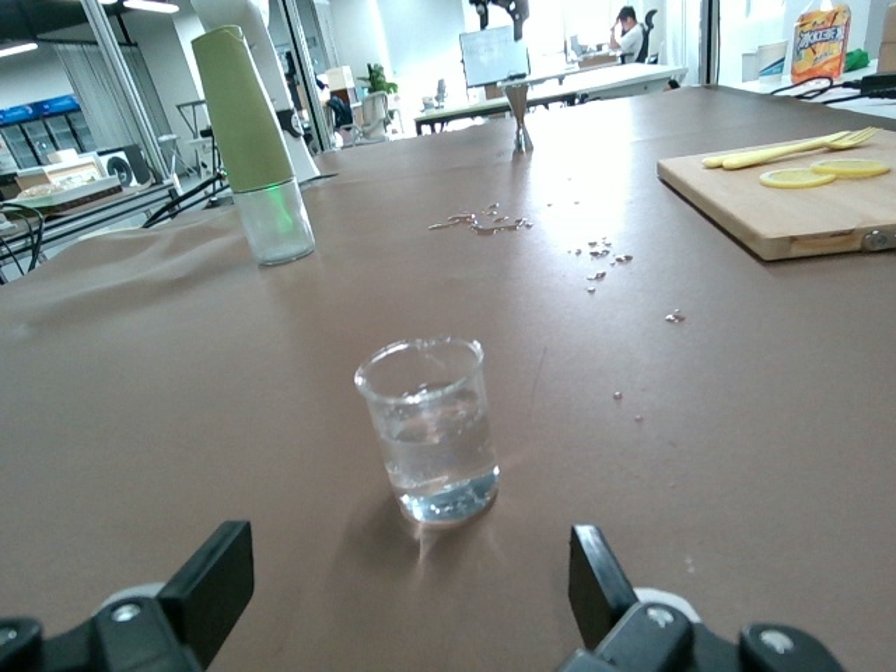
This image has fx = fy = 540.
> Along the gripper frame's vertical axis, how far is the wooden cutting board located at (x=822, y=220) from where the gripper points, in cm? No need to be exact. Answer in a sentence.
For the arm to point straight at the wooden cutting board, its up/down shift in the gripper's own frame is 12 centimetres up.
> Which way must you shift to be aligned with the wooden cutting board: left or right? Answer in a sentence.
The wooden cutting board lies to the gripper's right.
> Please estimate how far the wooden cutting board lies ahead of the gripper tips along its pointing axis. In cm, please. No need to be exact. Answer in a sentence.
In the gripper's forward direction, the gap from the tips to the wooden cutting board measures 23 centimetres.
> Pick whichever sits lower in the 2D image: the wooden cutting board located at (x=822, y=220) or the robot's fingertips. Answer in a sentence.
The robot's fingertips are lower in the 2D image.
